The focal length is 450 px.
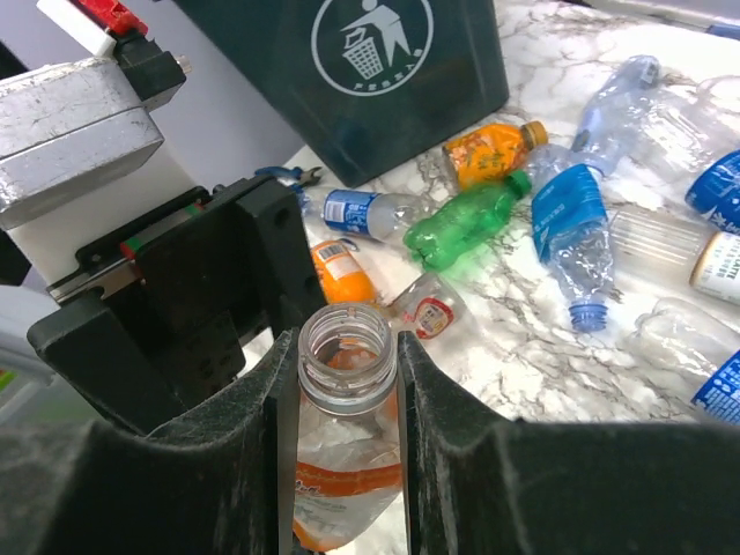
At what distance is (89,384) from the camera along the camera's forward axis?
138 millimetres

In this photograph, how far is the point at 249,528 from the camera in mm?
80

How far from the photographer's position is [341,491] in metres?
0.15

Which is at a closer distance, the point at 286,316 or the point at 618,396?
the point at 286,316

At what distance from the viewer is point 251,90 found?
2.316 feet

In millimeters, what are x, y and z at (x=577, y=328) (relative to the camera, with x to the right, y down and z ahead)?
(193, 46, 427)

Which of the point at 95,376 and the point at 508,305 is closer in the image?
the point at 95,376

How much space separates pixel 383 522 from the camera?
43.0cm

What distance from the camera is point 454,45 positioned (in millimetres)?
508

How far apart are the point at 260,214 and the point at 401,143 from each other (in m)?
0.48

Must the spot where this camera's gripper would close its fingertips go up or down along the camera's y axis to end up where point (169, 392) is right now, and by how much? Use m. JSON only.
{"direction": "down", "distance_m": 0.021}

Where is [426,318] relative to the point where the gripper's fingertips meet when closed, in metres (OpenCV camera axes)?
(0.059, 0.018, 0.307)

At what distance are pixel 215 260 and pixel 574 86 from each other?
56.7 centimetres

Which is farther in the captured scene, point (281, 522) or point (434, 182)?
point (434, 182)

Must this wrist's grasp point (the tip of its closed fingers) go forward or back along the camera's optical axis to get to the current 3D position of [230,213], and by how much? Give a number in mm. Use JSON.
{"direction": "forward", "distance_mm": 19}

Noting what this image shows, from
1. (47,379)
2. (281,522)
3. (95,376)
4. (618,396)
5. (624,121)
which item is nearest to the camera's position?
(281,522)

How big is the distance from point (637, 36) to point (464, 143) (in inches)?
10.99

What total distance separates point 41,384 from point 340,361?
88.7 cm

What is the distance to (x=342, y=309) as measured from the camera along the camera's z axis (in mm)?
135

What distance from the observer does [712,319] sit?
37.1cm

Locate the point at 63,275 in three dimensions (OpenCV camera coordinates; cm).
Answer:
(-10.3, -0.2, 14.8)

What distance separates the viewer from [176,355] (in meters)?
0.18

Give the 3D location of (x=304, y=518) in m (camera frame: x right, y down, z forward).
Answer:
(-0.023, 0.081, 0.153)

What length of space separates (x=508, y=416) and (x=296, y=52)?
18.87 inches

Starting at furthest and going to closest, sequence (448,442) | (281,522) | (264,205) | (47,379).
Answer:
(47,379), (264,205), (281,522), (448,442)

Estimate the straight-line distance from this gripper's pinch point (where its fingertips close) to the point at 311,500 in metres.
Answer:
0.05

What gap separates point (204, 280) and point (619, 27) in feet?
2.16
